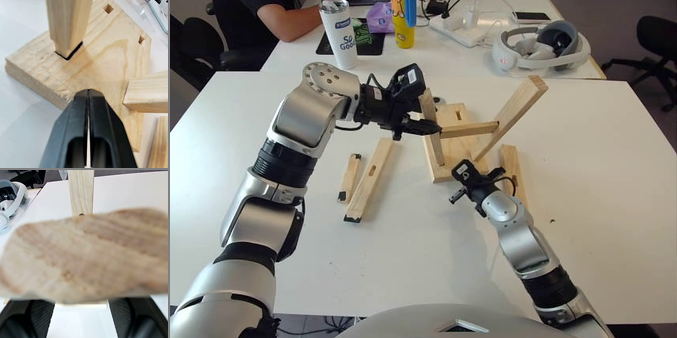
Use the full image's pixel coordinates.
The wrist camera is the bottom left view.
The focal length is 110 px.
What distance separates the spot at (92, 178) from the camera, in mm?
129mm.
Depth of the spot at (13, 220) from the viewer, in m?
0.407m.
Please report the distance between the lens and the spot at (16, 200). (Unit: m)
0.419m.
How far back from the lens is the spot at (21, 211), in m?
0.437m.
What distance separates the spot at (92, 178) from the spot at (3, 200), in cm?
46.7cm.
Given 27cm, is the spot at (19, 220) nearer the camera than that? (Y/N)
N.
